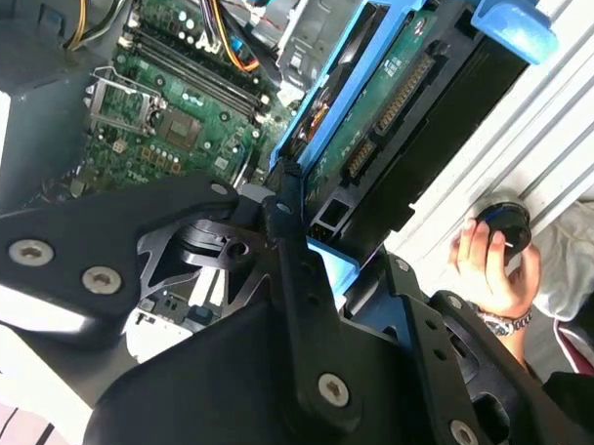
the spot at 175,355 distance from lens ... 6 cm
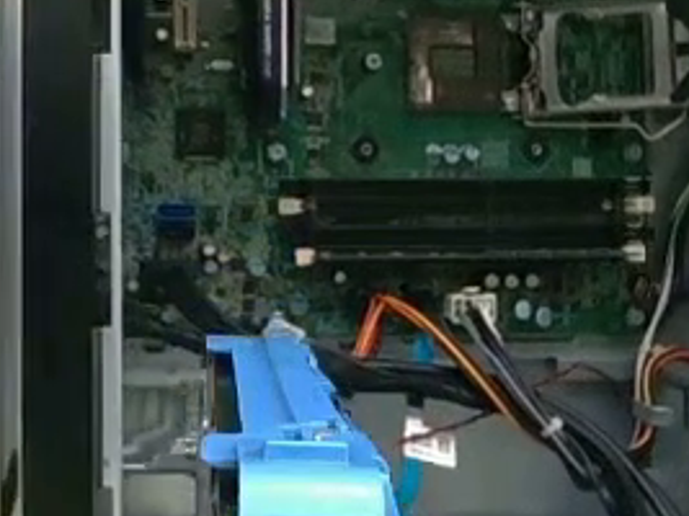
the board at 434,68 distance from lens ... 45 cm
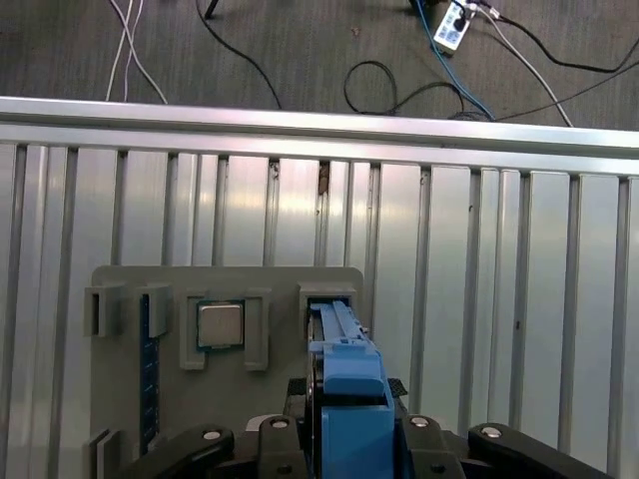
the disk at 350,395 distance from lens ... 12 cm
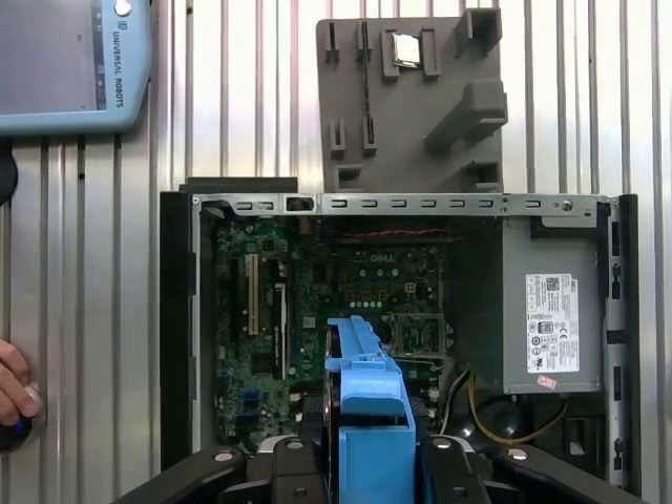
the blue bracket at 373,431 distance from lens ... 12 cm
